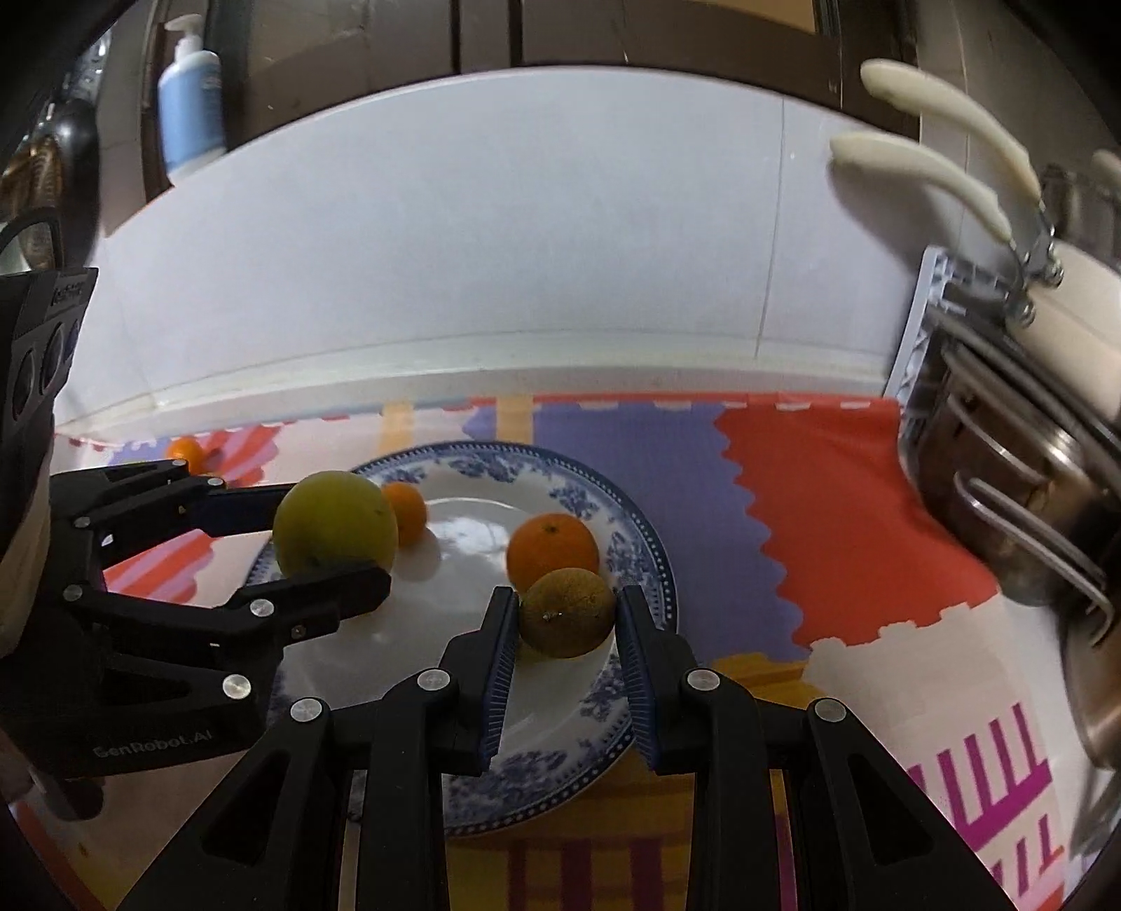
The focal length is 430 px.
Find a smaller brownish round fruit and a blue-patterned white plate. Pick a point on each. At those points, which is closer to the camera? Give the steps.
Smaller brownish round fruit: at (566, 614), depth ≈ 10.2 cm
Blue-patterned white plate: at (566, 729), depth ≈ 14.1 cm
Comparison: 10.2 < 14.1
Answer: smaller brownish round fruit
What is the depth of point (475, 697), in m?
0.071
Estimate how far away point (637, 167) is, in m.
0.208
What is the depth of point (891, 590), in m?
0.183
